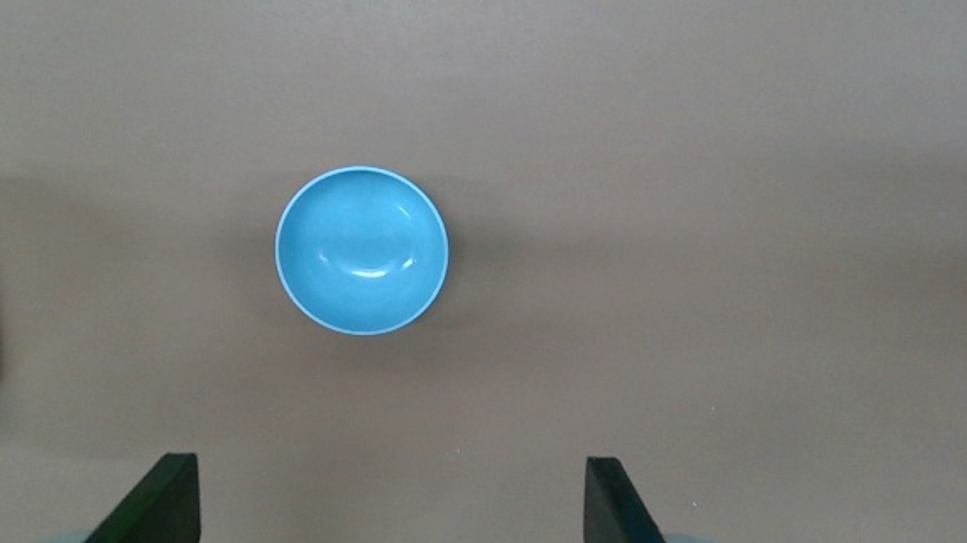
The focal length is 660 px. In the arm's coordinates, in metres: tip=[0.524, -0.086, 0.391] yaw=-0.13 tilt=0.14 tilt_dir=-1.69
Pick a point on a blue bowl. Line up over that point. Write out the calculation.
Blue bowl: pixel (362, 251)
Going straight down, the gripper lands at: (422, 198)
Offset right in the picture ≈ -0.051 m
Offset up in the picture ≈ -0.049 m
Picture right, in the arm's axes = (cos(yaw), sin(yaw)) = (cos(-0.13), sin(-0.13)) = (0.992, -0.130)
Picture up, in the arm's axes = (-sin(yaw), cos(yaw)) = (0.130, 0.992)
Move = offset right × picture right + offset up × picture up = -0.051 × (0.992, -0.130) + (-0.049) × (0.130, 0.992) = (-0.057, -0.042) m
Goal = tip + move = (0.524, -0.086) + (-0.057, -0.042) = (0.467, -0.128) m
Length of the move = √((-0.057)² + (-0.042)²) = 0.071 m
Lined up before moving (within 0.02 m)? 0.071 ≥ 0.02, so no
